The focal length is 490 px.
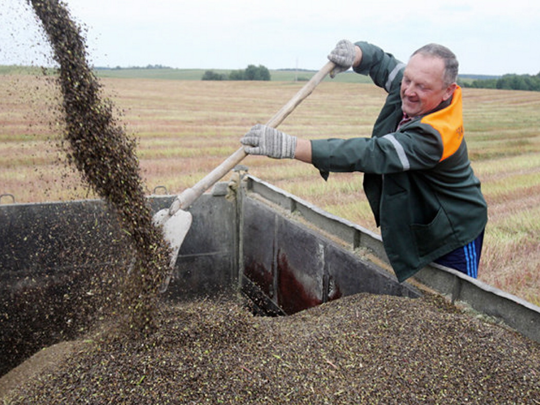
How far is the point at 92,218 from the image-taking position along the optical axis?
304 centimetres

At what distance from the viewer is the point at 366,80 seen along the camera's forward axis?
41.4 metres

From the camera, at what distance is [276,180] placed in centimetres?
659

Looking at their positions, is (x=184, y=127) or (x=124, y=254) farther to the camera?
(x=184, y=127)

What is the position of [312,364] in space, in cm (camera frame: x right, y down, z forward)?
(16, 61, 183)

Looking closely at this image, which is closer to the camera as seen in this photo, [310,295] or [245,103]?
[310,295]

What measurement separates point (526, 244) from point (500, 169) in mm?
3712

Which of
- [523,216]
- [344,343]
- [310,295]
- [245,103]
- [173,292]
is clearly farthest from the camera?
[245,103]

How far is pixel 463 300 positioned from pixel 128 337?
1.42 m

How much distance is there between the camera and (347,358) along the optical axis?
185 cm

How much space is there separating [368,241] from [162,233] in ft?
3.41

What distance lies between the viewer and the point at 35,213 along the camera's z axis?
288 cm

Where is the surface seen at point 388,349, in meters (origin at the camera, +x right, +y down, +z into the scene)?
(0.45, 0.56, 1.86)

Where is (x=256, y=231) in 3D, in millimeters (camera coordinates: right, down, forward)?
(-96, 200, 3399)

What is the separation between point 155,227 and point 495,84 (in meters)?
39.4

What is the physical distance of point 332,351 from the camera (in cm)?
189

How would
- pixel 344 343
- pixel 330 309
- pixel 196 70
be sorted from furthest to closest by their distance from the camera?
1. pixel 196 70
2. pixel 330 309
3. pixel 344 343

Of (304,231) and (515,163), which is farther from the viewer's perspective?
(515,163)

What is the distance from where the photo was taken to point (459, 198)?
216 cm

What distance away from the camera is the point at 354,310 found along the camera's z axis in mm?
2142

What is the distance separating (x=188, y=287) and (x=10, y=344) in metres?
1.13

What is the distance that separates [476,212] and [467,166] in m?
0.21

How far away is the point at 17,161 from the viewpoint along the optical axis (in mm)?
6814
